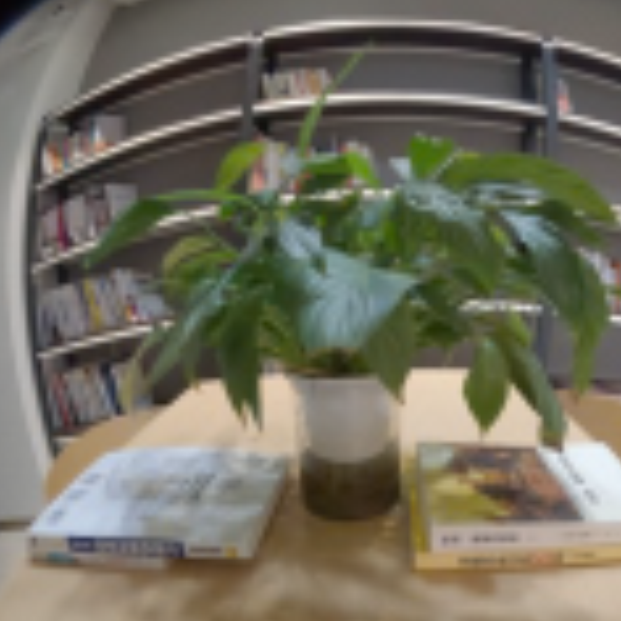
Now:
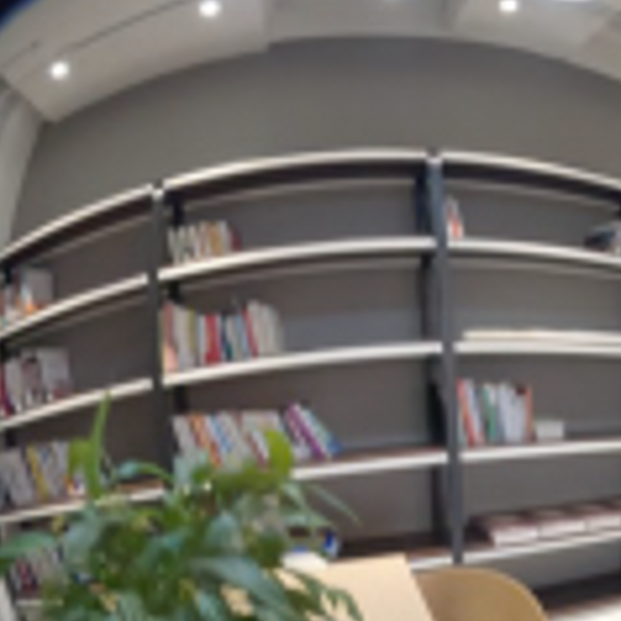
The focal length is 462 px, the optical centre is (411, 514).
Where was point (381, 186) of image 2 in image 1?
[489, 60]
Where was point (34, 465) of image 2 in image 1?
[89, 297]
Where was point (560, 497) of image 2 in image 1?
out of view
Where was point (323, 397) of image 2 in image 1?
hidden
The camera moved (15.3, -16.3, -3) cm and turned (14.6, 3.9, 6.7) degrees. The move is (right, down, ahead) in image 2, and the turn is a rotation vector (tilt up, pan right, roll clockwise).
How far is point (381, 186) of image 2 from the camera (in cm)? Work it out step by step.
In image 1: (489, 60)
Lens distortion: too large to triangulate
Depth ≈ 163.6 cm
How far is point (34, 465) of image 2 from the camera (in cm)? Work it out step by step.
In image 1: (89, 297)
Lens distortion: too large to triangulate
Depth ≈ 152.1 cm
